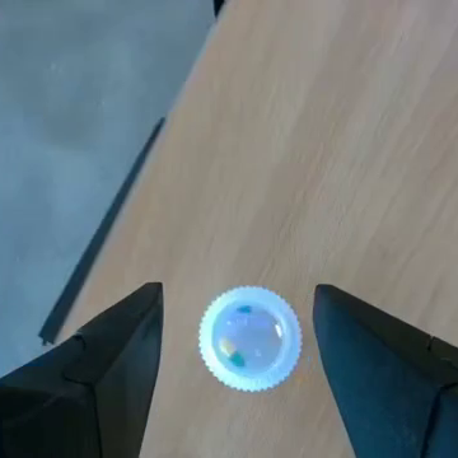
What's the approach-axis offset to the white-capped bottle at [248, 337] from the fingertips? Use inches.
Around 2.3 in forward.

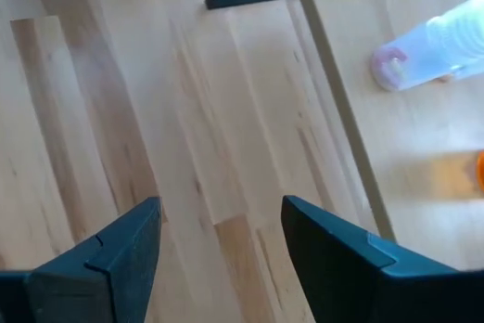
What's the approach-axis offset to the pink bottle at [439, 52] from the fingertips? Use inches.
Around 3.3 in forward.

